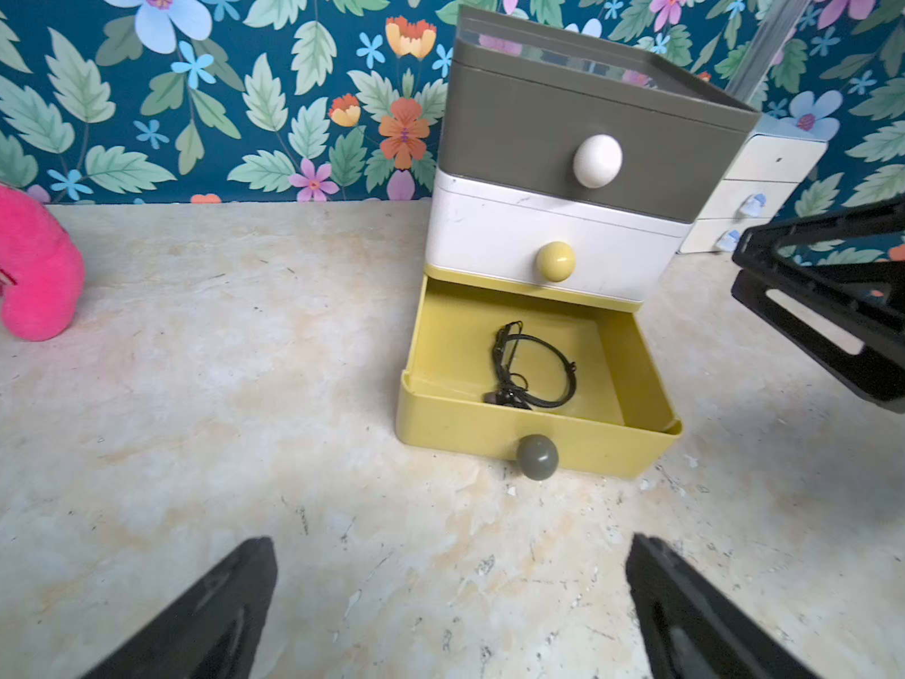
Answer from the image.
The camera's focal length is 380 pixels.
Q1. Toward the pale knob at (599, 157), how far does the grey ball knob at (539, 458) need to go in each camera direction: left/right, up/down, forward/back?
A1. Right: 3.3 centimetres / up: 17.8 centimetres / back: 1.8 centimetres

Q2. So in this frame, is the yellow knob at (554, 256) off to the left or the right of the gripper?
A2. Right

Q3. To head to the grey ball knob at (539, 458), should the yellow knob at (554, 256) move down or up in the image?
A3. Down

